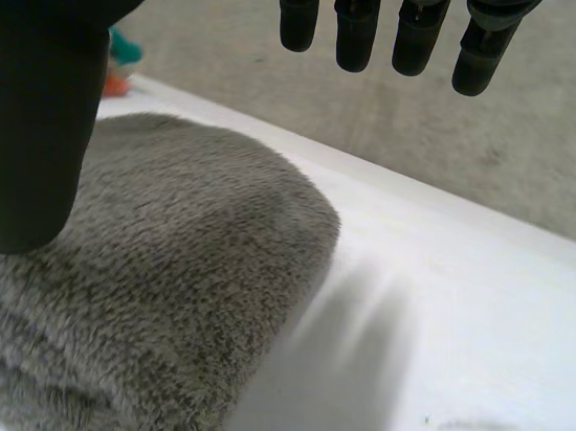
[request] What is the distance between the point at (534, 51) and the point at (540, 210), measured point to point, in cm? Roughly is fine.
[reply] 23 cm.
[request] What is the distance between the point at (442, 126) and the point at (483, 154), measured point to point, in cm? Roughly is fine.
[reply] 7 cm.
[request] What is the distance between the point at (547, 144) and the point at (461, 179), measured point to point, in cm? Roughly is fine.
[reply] 12 cm.
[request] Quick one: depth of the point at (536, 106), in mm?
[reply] 585 mm.
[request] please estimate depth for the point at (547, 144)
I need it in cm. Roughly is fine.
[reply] 59 cm.
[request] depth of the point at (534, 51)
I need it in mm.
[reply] 572 mm.
